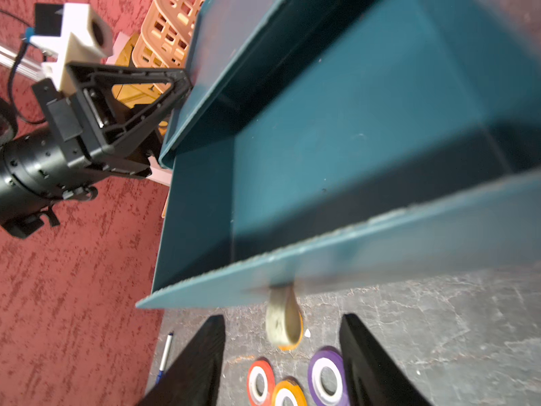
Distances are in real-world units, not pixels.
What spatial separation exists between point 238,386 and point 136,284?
464mm

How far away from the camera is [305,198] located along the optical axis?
5.71 inches

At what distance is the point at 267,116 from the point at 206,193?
8.1 cm

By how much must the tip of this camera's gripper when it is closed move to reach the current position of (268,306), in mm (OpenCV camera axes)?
(-5, -7, 3)

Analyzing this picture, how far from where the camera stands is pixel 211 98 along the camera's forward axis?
0.431ft

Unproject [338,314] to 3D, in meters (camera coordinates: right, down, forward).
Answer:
(0.082, 0.124, 0.270)

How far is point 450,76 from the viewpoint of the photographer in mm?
96

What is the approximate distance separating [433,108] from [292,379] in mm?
317

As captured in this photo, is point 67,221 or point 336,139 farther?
point 67,221

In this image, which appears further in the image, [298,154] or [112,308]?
[112,308]

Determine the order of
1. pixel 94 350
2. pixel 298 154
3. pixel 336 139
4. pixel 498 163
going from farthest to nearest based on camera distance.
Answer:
pixel 94 350, pixel 298 154, pixel 336 139, pixel 498 163

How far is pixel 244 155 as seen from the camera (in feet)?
0.693

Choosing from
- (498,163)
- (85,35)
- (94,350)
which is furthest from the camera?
(94,350)

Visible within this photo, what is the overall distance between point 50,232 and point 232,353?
53.3 cm

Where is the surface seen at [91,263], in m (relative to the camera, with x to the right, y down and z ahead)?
(-0.467, 0.147, 0.617)

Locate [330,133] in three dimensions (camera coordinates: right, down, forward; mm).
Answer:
(38, -41, 141)

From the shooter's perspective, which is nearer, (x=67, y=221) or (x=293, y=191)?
(x=293, y=191)

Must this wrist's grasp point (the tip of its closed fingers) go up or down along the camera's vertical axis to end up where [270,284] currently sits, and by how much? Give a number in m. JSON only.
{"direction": "up", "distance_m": 0.018}

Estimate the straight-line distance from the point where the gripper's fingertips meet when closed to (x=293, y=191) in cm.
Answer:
8.2

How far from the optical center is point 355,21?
14.5cm

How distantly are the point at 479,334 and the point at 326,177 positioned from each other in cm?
18.0

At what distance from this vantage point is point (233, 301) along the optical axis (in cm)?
13.1

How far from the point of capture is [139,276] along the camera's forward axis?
0.684 meters

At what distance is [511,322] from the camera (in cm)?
16.7

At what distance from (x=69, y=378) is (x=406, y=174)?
2.612 ft

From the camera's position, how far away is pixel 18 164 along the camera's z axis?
187mm

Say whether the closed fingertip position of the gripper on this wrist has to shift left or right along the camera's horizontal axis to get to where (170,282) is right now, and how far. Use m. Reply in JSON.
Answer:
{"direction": "left", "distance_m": 0.071}
